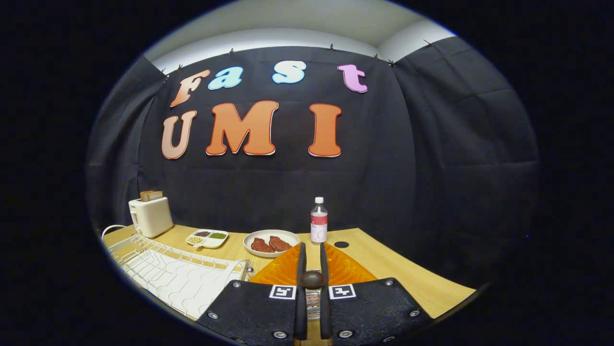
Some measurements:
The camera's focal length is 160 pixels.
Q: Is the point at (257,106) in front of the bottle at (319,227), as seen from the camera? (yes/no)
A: No.
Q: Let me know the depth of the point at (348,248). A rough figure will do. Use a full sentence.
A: The distance between the lens and the point at (348,248) is 47cm.
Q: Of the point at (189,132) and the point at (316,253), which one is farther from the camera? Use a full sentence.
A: Between the point at (316,253) and the point at (189,132), the one lying at greater depth is the point at (189,132).
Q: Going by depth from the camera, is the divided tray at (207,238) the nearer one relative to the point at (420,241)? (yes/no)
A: Yes.
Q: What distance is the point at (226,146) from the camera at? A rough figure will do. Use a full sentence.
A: Judging by eye, the point at (226,146) is 65cm from the camera.
